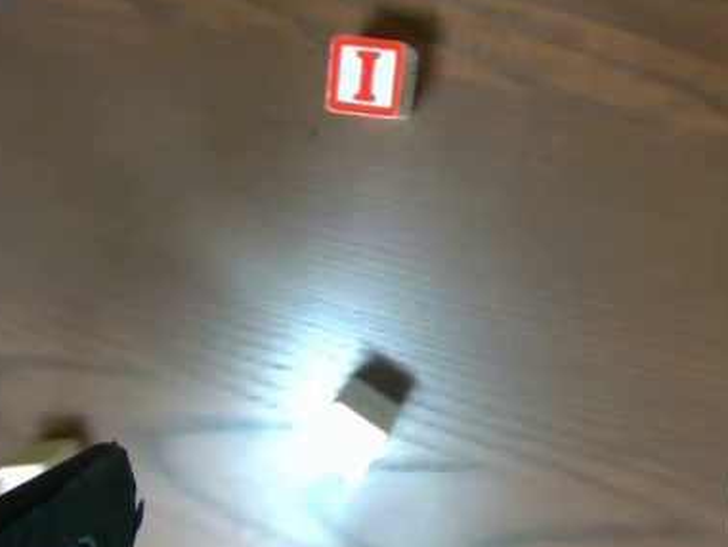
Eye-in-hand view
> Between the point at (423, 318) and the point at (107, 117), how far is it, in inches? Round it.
Roughly 7 inches.
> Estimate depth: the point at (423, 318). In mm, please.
296 millimetres.
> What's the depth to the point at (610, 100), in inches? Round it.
It's about 10 inches away.
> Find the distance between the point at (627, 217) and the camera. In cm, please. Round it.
It's about 26 centimetres away.
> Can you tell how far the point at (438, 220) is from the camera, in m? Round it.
About 0.28 metres.
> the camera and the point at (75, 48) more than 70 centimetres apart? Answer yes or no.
No.
